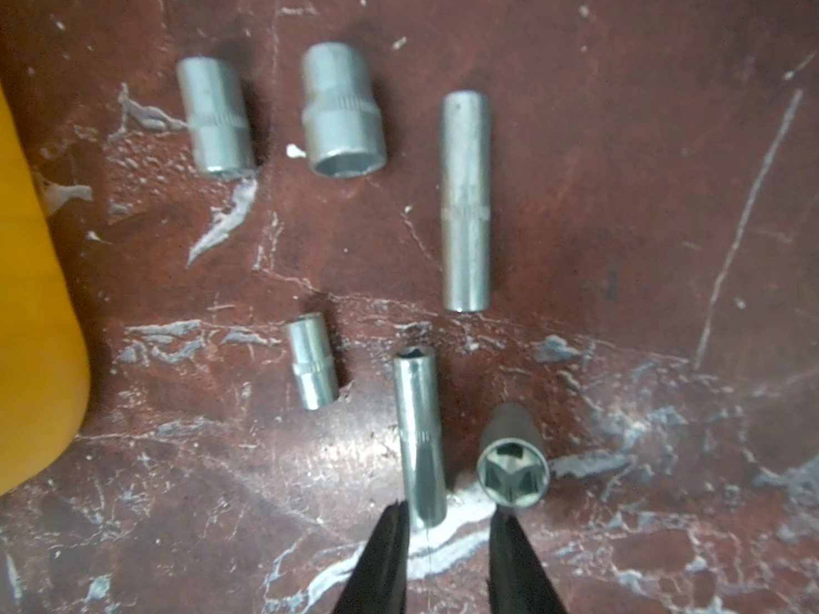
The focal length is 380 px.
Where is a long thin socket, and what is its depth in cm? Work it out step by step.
Position in the image: (467, 113)
Endpoints: (441, 201), (489, 201)
Size in the image = 489 - 441 = 48 px
Actual size ≈ 1.1 cm
Depth = focal length * actual size / size in the image = 380 * 1.1 / 48 = 8.7 cm
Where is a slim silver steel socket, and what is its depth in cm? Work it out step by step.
Position in the image: (307, 332)
Endpoints: (302, 316), (322, 406)
Size in the image = sqrt((322 - 302)^2 + (406 - 316)^2) = 92 px
Actual size ≈ 2.4 cm
Depth = focal length * actual size / size in the image = 380 * 2.4 / 92 = 9.9 cm
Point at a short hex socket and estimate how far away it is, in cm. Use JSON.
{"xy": [511, 464], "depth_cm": 9.3}
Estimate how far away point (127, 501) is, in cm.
13.9
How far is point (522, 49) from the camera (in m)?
0.089
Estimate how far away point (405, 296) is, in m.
0.106
